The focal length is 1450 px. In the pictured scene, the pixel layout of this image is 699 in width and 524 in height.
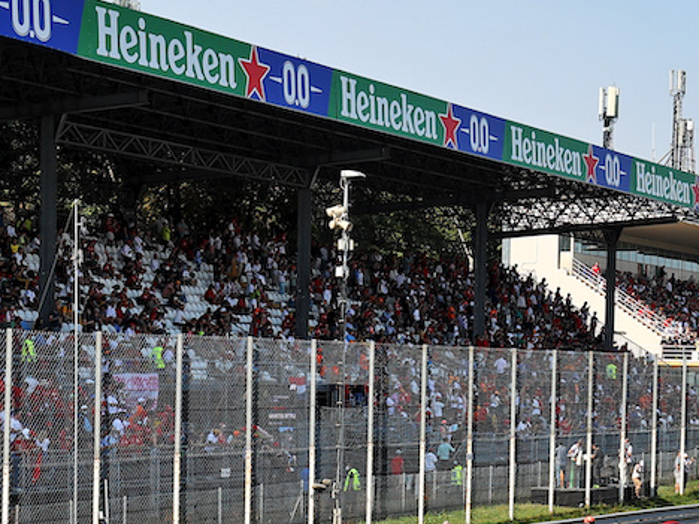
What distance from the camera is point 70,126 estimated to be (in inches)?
1469

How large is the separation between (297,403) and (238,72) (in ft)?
31.4

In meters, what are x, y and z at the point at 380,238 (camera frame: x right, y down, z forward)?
(1.49, -1.13, 68.31)

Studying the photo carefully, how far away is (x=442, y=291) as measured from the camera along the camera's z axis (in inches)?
1965

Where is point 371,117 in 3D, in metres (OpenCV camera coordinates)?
(0.59, -3.76, 37.66)

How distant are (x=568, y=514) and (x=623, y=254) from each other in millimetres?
42578

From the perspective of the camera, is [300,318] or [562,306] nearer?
[300,318]

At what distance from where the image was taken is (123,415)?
78.7 feet

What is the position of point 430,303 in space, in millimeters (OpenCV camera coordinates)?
(2761, 1405, 48583)

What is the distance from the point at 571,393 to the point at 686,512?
189 inches

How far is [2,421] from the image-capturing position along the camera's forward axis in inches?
868

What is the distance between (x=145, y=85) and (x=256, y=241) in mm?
9319

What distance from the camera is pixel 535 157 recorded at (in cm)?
4382

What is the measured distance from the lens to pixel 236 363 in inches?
1036

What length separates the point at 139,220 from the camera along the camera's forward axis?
43.2 m

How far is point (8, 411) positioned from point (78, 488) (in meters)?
1.97

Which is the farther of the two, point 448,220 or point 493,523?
point 448,220

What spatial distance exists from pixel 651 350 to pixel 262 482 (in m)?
41.0

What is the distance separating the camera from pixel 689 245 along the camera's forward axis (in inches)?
2984

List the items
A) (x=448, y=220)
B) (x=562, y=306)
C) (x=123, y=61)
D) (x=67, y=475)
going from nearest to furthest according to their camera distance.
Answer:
1. (x=67, y=475)
2. (x=123, y=61)
3. (x=562, y=306)
4. (x=448, y=220)

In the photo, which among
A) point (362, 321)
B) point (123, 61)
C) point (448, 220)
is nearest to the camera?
point (123, 61)

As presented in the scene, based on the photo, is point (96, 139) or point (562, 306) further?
point (562, 306)

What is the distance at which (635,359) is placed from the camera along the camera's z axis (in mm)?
39748
